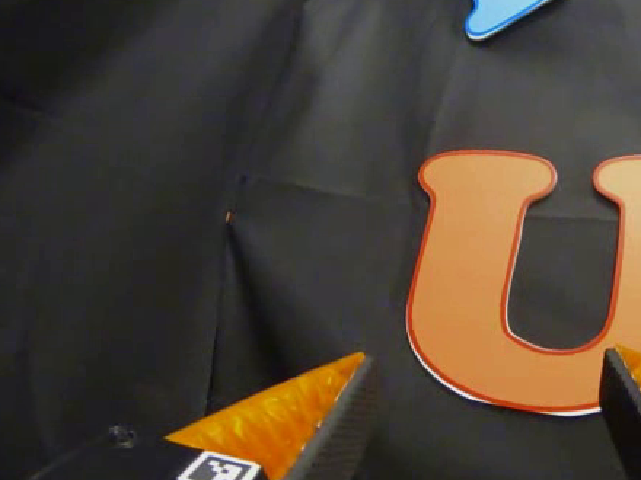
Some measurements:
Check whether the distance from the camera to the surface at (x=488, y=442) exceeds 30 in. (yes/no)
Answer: no
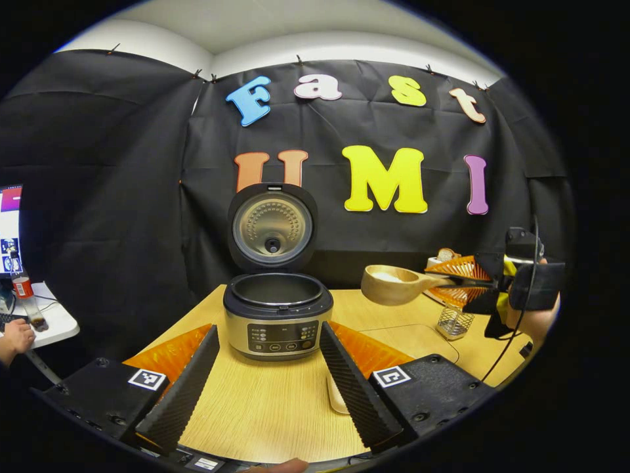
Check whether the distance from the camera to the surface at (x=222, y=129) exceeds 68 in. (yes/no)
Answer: no
